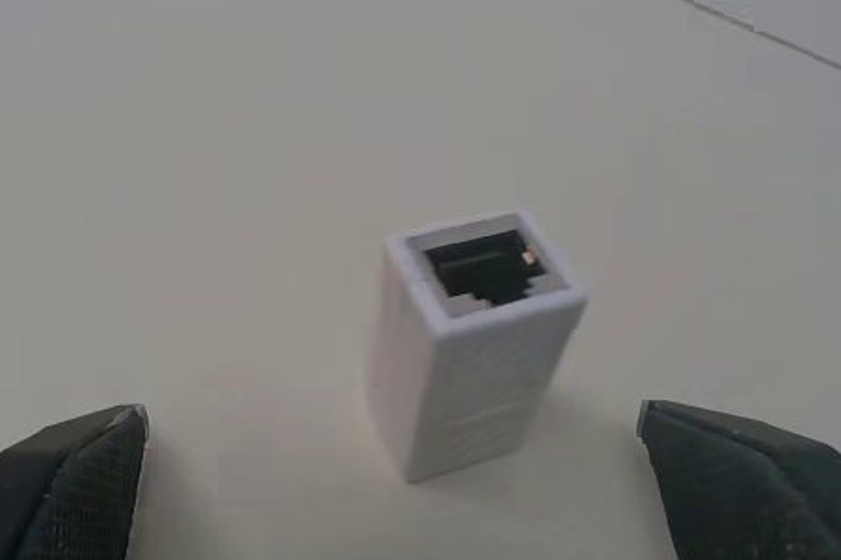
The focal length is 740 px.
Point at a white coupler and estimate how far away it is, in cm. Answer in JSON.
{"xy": [471, 341], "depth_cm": 8.1}
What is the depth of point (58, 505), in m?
0.07
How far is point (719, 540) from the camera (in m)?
0.08
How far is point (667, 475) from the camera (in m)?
0.09
